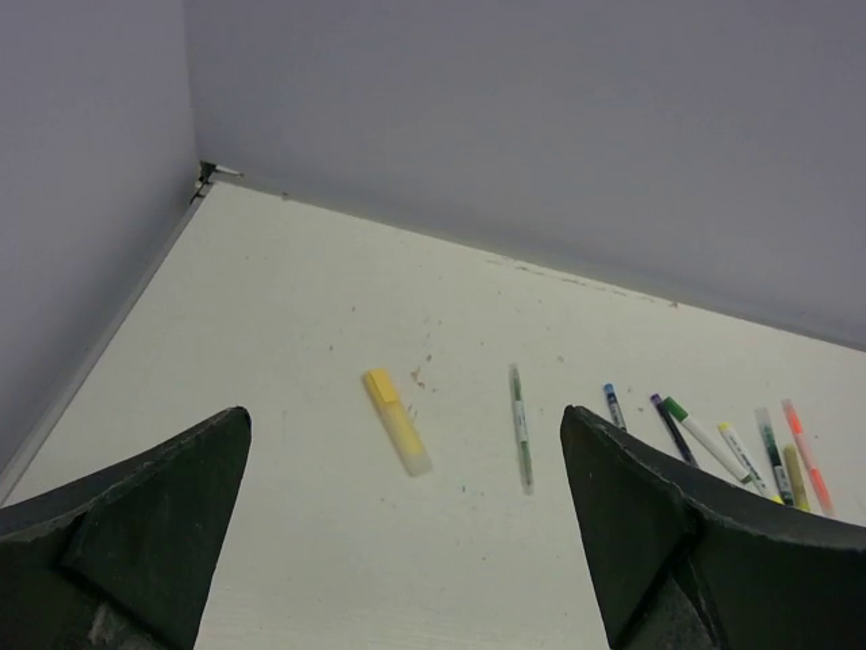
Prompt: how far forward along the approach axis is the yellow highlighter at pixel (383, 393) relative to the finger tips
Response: 22.1 cm

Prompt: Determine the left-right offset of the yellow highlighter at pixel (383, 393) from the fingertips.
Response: left 4.7 cm

